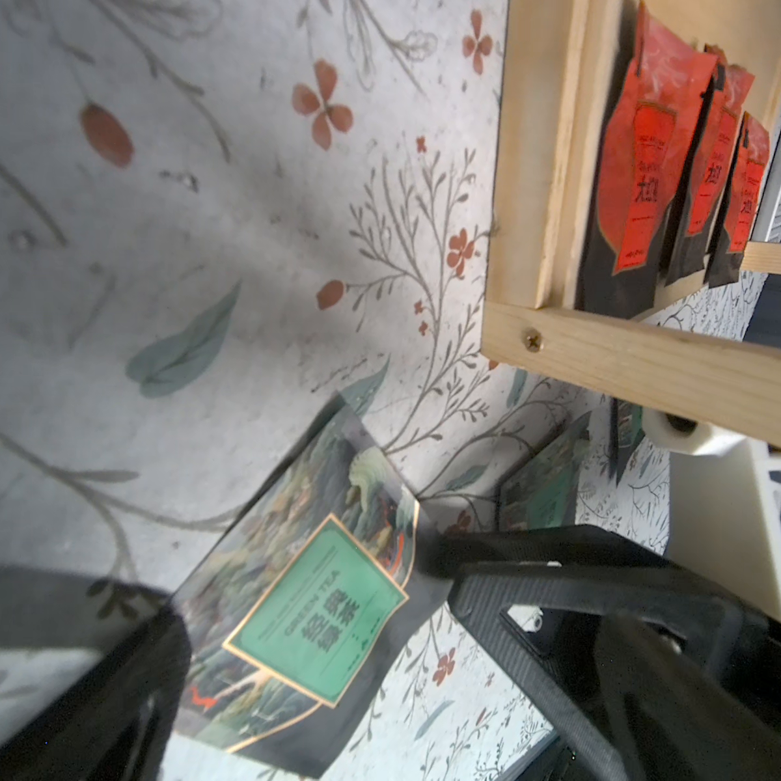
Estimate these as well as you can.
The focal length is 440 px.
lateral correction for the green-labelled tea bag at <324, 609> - Left
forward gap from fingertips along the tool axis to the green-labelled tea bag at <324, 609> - 0.026 metres
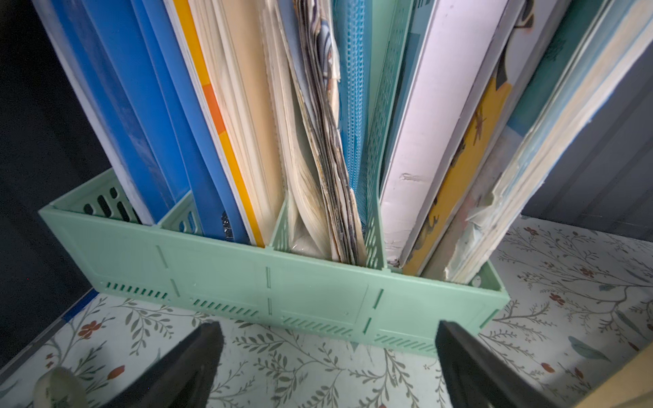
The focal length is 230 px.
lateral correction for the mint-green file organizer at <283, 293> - Left
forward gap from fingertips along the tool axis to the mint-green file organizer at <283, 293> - 0.064 metres
